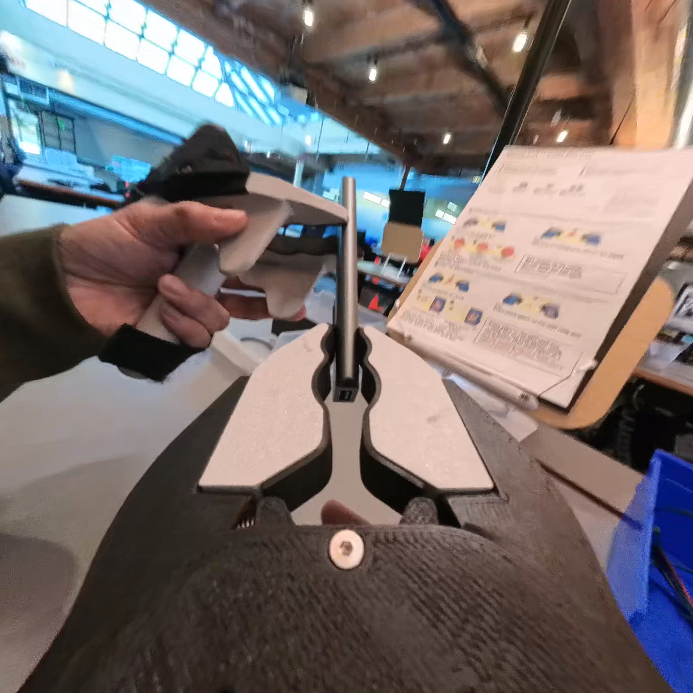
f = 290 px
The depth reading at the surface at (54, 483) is 24.0 centimetres.
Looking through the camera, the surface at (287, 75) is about 449.4 centimetres away.
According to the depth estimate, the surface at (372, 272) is 214.3 centimetres from the camera.
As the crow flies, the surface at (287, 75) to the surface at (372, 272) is 447.1 centimetres.
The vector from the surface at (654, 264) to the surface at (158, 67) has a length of 707.4 centimetres.
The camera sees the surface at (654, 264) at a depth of 37.6 centimetres.
